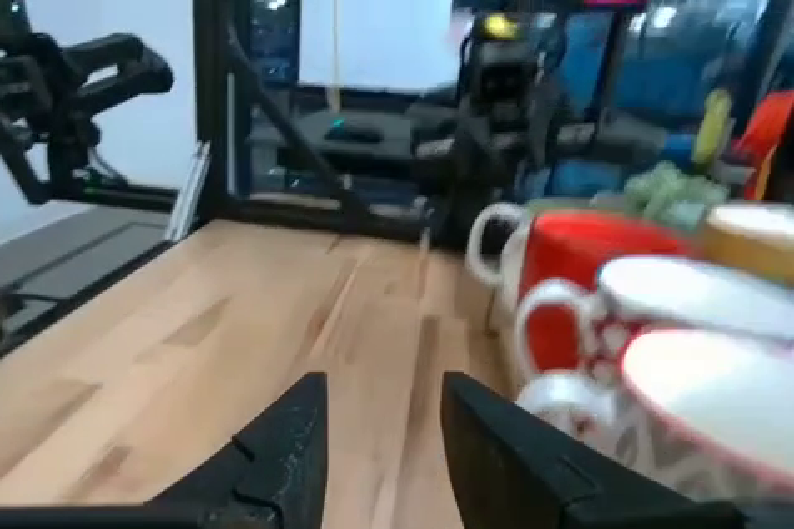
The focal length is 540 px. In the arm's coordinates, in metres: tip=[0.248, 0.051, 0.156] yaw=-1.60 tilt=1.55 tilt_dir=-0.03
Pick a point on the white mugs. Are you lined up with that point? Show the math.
White mugs: pixel (731, 351)
Spot straight below the gripper: below the image
Gap right in the image ≈ 0.126 m
Gap up in the image ≈ 0.072 m
Image right, in the arm's axes = (cos(yaw), sin(yaw)) = (cos(-1.60), sin(-1.60)) = (-0.029, -1.000)
Image up, in the arm's axes = (-sin(yaw), cos(yaw)) = (1.000, -0.029)
Move = gap right × image right + gap up × image up = 0.126 × (-0.029, -1.000) + 0.072 × (1.000, -0.029) = (0.068, -0.128) m
Goal = tip + move = (0.248, 0.051) + (0.068, -0.128) = (0.316, -0.077) m
Length of the move = √(0.068² + (-0.128)²) = 0.145 m
Lined up (within 0.02 m)? 0.145 ≥ 0.02, so no
